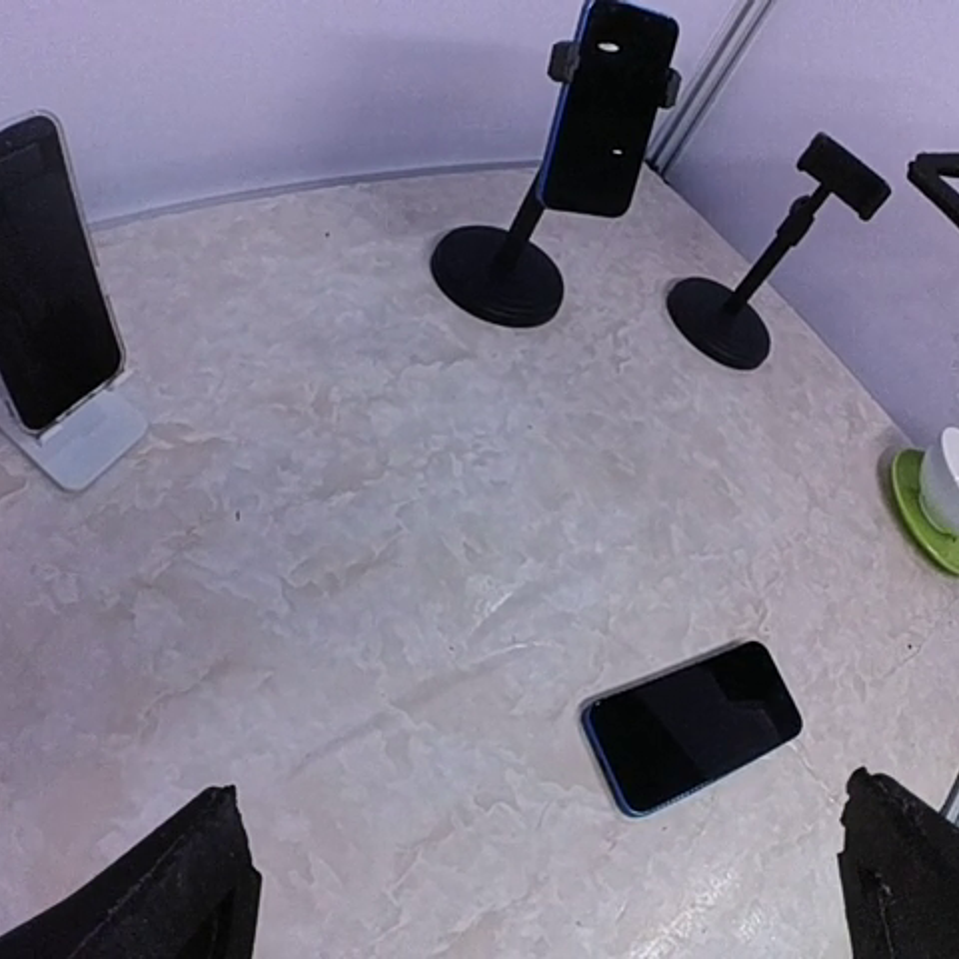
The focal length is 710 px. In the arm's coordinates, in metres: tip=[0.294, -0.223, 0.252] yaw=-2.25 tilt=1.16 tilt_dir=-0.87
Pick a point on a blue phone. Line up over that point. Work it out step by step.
Blue phone: pixel (626, 44)
Spot straight below the gripper: (336, 903)
Offset right in the image ≈ 0.065 m
Offset up in the image ≈ 0.423 m
Image right, in the arm's axes = (cos(yaw), sin(yaw)) = (cos(-2.25), sin(-2.25)) = (-0.628, -0.778)
Image up, in the arm's axes = (-sin(yaw), cos(yaw)) = (0.778, -0.628)
Move = offset right * image right + offset up * image up = 0.065 * (-0.628, -0.778) + 0.423 * (0.778, -0.628) = (0.288, -0.316) m
Goal = tip + move = (0.294, -0.223) + (0.288, -0.316) = (0.582, -0.539) m
Distance to move = sqrt(0.288^2 + (-0.316)^2) = 0.428 m
Already lined up (within 0.02 m)? 0.428 >= 0.02, so no
